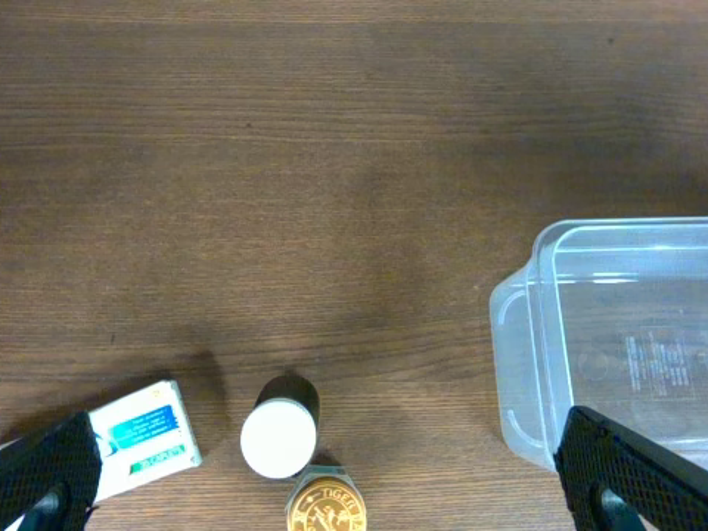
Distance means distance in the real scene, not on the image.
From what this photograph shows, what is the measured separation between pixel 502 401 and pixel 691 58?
321mm

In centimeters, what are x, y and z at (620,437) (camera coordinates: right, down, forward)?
(4.4, 2.8, 8.0)

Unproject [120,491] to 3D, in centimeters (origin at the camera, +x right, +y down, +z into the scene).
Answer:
(-12.6, 12.2, 25.1)

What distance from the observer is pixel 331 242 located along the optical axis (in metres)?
0.328

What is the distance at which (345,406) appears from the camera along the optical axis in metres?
0.300

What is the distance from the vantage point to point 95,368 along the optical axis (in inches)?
11.52

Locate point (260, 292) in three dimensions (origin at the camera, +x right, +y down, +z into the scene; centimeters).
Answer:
(-6.2, 1.8, 31.4)

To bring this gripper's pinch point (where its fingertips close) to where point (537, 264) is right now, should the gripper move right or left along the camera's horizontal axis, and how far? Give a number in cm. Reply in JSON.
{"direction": "right", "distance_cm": 9.4}

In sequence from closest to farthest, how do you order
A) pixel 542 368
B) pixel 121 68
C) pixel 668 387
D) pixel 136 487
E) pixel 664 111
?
pixel 542 368 → pixel 136 487 → pixel 668 387 → pixel 121 68 → pixel 664 111

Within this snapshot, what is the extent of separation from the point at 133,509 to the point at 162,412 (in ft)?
0.225

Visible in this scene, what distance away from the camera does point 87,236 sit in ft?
1.030

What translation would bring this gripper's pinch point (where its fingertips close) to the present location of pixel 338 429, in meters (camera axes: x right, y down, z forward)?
(-0.005, 0.068, 0.201)

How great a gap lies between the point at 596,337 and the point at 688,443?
8.5 cm

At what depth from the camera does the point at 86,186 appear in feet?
1.061

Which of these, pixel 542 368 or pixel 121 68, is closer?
pixel 542 368

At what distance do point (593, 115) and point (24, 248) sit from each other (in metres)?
0.421

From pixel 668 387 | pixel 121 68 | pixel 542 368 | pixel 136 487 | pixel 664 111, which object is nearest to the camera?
pixel 542 368

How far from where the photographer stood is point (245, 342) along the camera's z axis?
30.5cm

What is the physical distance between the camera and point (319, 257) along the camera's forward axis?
32.4cm

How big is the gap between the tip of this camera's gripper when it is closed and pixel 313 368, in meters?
0.213

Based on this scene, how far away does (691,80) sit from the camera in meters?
0.389

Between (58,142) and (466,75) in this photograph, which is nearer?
(58,142)

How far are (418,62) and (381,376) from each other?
23.9 centimetres

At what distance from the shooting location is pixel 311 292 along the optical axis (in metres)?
0.317

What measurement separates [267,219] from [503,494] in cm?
23.1

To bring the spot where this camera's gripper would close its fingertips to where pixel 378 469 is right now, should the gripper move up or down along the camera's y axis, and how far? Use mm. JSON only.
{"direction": "down", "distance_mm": 91}
